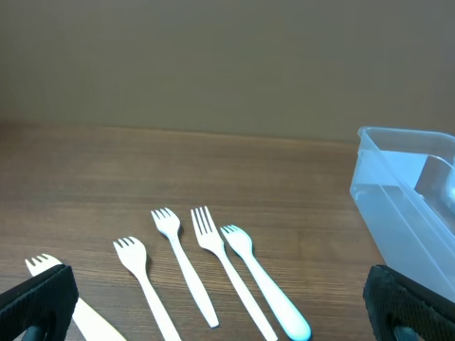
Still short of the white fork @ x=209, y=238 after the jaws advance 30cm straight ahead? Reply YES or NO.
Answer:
NO.
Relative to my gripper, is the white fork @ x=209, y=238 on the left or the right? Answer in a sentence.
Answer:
With respect to the fingers, the white fork @ x=209, y=238 is located on the left.
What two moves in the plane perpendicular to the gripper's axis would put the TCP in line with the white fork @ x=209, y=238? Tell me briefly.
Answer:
You'd move 1.6cm to the left and 15.2cm down.
